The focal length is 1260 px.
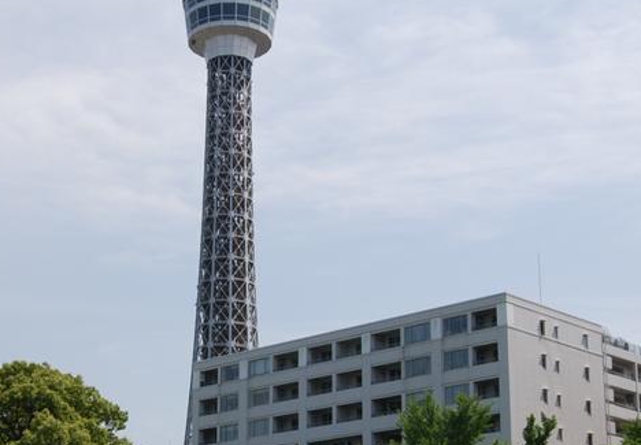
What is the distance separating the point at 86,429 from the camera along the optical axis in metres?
41.1

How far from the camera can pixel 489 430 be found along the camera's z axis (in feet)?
264

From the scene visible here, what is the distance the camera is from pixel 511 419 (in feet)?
264

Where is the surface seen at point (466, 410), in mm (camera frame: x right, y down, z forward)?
(6814, 8825, 59650)

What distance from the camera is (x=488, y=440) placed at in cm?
7999

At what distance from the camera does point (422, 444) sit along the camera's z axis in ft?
193

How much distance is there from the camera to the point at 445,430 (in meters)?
58.9

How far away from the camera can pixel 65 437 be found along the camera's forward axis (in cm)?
3815

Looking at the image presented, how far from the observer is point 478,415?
59.4m

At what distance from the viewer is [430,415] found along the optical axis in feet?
199

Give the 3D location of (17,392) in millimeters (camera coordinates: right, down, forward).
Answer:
(-9919, 5544, 40324)

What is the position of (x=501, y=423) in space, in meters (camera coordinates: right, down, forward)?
(11.47, 12.81, 80.86)
